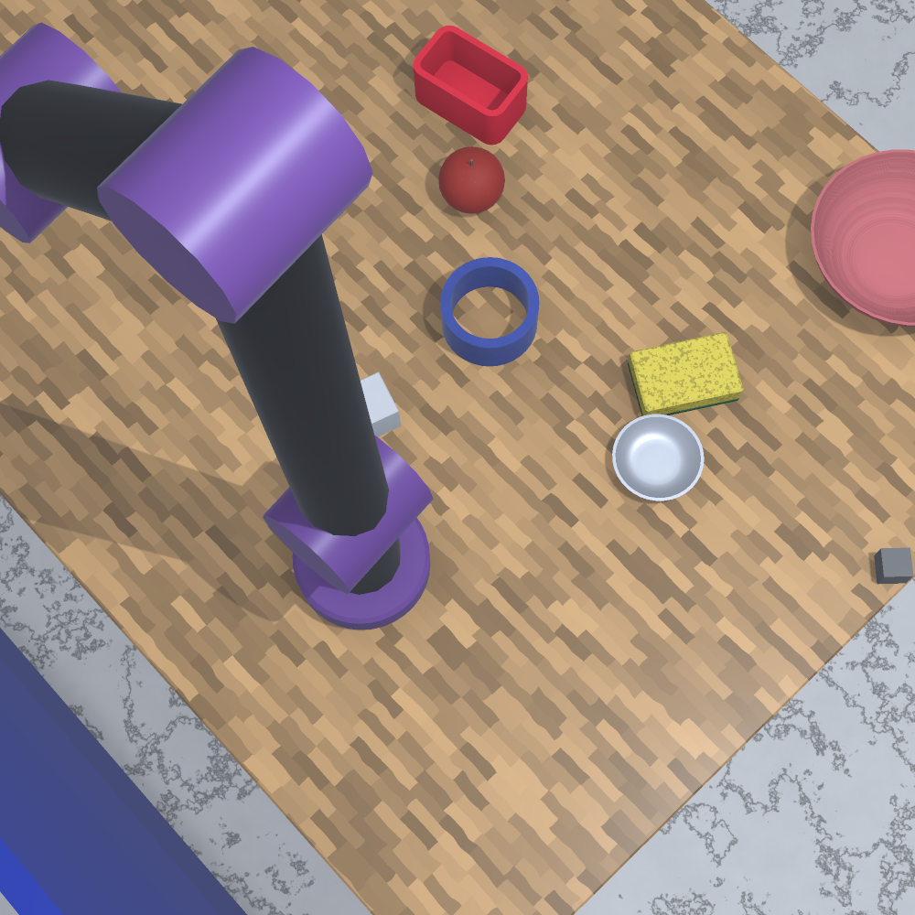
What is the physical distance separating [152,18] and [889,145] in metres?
1.236

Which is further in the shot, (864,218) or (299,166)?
(864,218)

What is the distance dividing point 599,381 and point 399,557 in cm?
27.5

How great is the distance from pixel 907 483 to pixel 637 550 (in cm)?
26.8

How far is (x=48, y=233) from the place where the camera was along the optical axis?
5.353 ft

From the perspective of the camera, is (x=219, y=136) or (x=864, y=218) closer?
(x=219, y=136)

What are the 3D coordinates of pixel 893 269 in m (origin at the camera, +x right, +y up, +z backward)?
(0.435, 0.188, -1.604)

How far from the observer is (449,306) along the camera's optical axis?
1.549 m

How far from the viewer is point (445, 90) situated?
1613 millimetres

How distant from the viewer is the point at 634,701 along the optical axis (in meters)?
1.475

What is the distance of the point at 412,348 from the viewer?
1.588 meters

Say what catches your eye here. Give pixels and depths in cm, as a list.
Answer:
- bin (470, 84): 167.7 cm
- block (893, 565): 148.5 cm

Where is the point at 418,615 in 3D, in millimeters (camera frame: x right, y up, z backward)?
(-36, -148, -1503)

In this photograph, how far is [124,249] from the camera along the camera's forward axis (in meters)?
1.625

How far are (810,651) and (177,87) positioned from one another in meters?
0.862

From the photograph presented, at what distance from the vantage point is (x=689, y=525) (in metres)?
1.527

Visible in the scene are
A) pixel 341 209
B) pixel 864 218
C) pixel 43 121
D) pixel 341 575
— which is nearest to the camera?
pixel 341 209

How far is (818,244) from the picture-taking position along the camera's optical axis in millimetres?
1576
